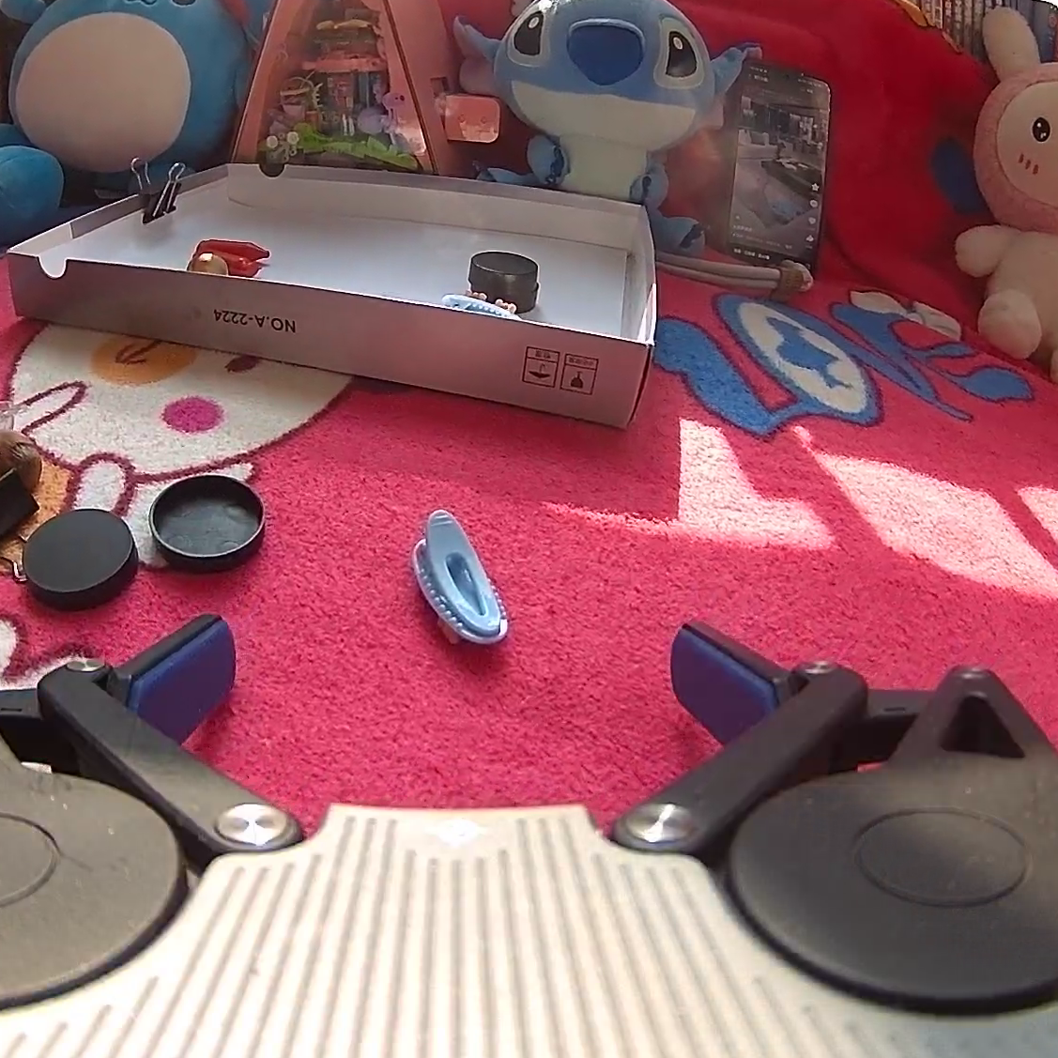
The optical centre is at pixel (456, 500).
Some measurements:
### Taking the camera as the origin, where is the black puck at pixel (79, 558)? Express it as x, y, z in meters along x right, y down, z forward.
(-0.102, 0.028, 0.167)

